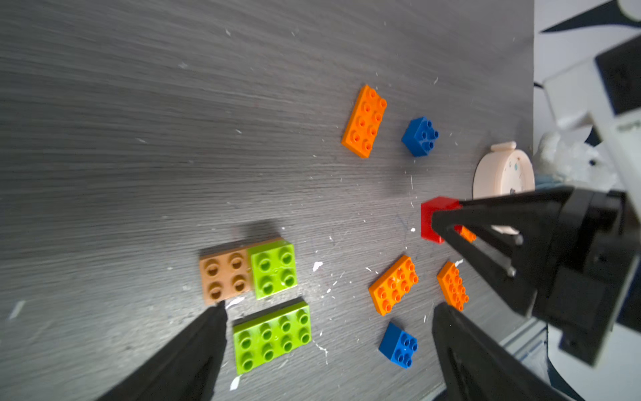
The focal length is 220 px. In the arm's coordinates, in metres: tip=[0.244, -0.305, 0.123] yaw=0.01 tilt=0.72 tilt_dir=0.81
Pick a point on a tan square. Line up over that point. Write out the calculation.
Tan square: at (226, 275)
Going straight down, the gripper lands at: (269, 271)
Error right in the picture ≈ -0.025 m
Error up in the picture ≈ -0.004 m
Picture right, in the arm's axes = (cos(yaw), sin(yaw)) = (cos(0.01), sin(0.01)) = (1.000, 0.010)
Picture up, in the arm's axes = (-sin(yaw), cos(yaw)) = (-0.010, 1.000)
Move = error right × picture right + error up × picture up = -0.025 × (1.000, 0.010) + (-0.004) × (-0.010, 1.000) = (-0.025, -0.004) m
Goal = tip + move = (0.244, -0.305) + (-0.025, -0.004) = (0.219, -0.309) m
Length of the move = √((-0.025)² + (-0.004)²) = 0.025 m
Lined up before the move (within 0.02 m)? 0.025 ≥ 0.02, so no
